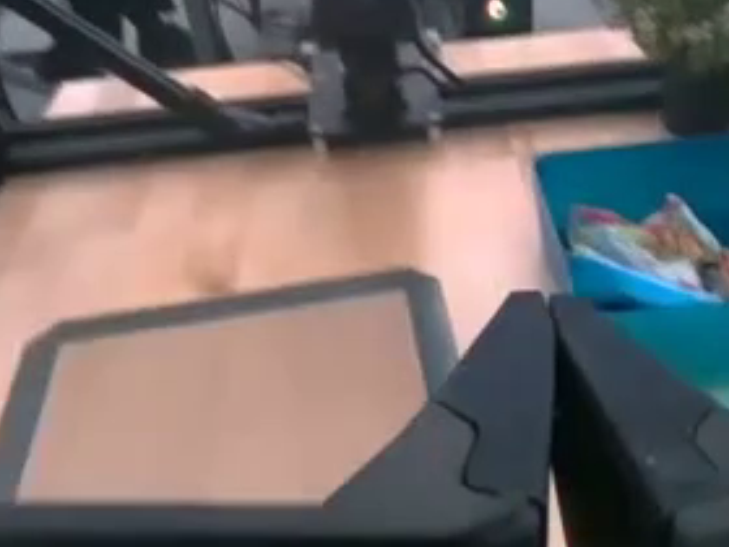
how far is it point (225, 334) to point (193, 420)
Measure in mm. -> Approx. 77 millimeters
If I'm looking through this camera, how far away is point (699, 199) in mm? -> Approx. 632 millimeters
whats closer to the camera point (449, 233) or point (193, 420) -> Point (193, 420)
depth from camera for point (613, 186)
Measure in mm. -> Approx. 622 millimeters
